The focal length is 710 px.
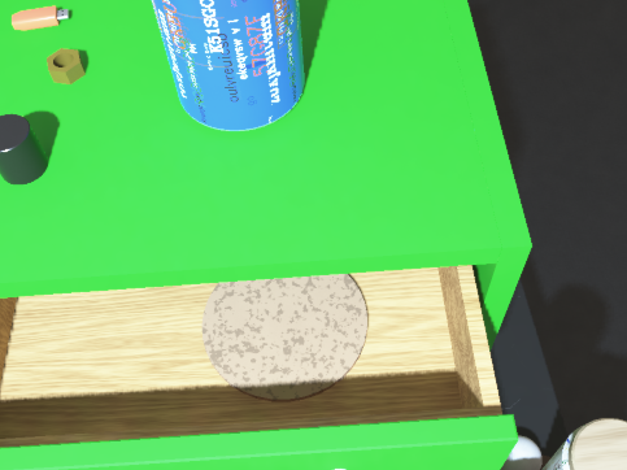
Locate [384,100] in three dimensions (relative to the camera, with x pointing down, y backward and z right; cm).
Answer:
(-7.7, -41.0, 4.1)

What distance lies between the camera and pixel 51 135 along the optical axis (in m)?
0.407

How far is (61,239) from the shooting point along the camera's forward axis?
1.200 ft

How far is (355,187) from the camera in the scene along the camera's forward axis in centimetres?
37.6

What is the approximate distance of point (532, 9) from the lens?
250.6 centimetres

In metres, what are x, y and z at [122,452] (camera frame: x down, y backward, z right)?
(0.099, -0.319, -0.087)

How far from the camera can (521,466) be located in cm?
68.1

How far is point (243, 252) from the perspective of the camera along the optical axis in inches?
14.03

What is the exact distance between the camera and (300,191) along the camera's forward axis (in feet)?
1.234

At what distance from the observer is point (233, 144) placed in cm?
39.7

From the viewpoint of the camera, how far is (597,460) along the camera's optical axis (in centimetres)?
57.6

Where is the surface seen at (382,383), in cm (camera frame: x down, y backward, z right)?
(8.4, -40.0, 3.9)
